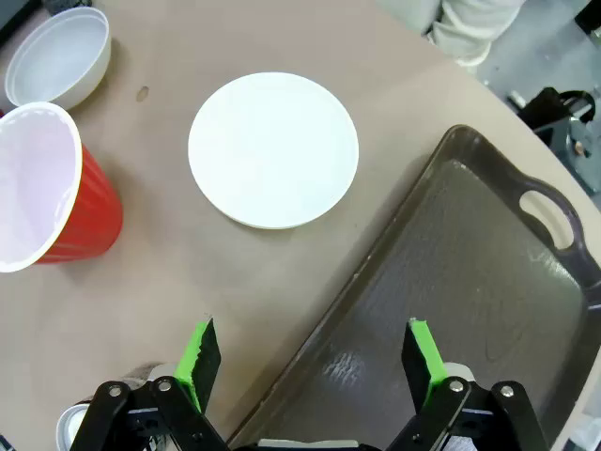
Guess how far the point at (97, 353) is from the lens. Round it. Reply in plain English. The point at (97, 353) appears at a camera distance of 9 inches.
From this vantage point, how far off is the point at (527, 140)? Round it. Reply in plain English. By my estimate, the point at (527, 140) is 12 inches from the camera.
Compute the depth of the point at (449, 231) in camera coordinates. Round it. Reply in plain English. Looking through the camera, the point at (449, 231) is about 11 inches away.
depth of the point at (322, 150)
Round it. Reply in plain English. In camera coordinates, the point at (322, 150) has a depth of 9 inches.
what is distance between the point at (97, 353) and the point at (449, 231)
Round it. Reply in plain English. The Euclidean distance from the point at (97, 353) to the point at (449, 231) measures 12 inches.
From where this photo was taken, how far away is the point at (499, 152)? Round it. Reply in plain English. The estimated depth of the point at (499, 152) from the camera is 10 inches.
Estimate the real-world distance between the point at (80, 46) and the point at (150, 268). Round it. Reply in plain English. The real-world distance between the point at (80, 46) and the point at (150, 268) is approximately 9 inches.
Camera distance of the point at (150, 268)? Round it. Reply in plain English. Relative to the camera, the point at (150, 268) sits at a depth of 9 inches.
